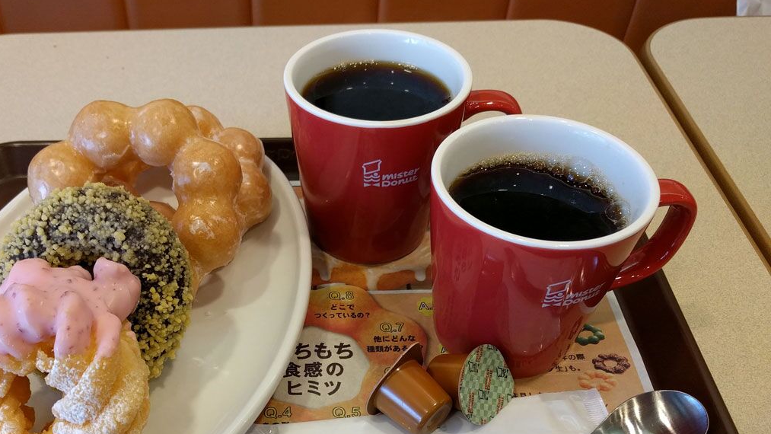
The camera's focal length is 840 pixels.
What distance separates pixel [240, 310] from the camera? Somewhere near 38.0cm.
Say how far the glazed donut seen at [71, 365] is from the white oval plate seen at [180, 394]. Estimated: 6.5cm.
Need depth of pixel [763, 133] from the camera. Around 48.1cm.
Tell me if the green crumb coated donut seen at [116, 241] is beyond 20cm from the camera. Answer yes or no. Yes.
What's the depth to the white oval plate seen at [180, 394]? That's 34.9cm.
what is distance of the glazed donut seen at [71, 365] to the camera Its depth is about 29.5cm.
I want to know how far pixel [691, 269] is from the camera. Approximately 40.3cm.
